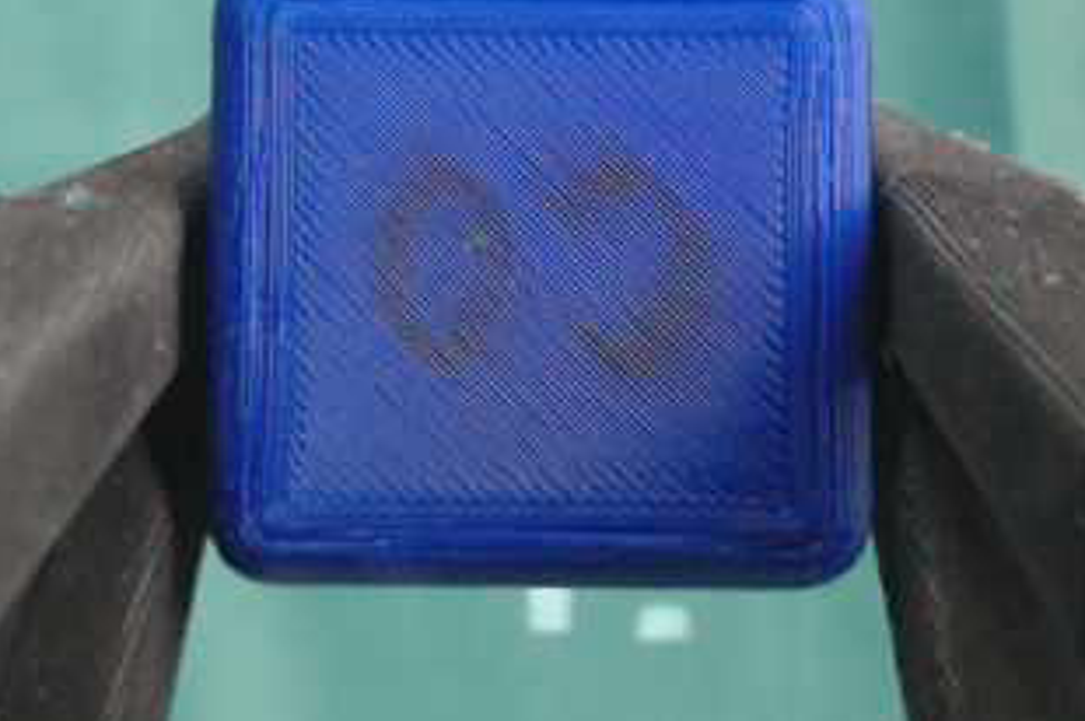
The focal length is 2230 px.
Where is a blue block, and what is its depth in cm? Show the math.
Position in the image: (537, 246)
Edges: (211, 266), (866, 266)
Apparent size = 866 - 211 = 655 px
Actual size ~ 4.2 cm
Distance from the camera = focal length * actual size / apparent size = 2230 * 4.2 / 655 = 14.3 cm
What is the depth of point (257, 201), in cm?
14.1
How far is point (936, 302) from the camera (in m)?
0.133
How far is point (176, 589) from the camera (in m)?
0.143
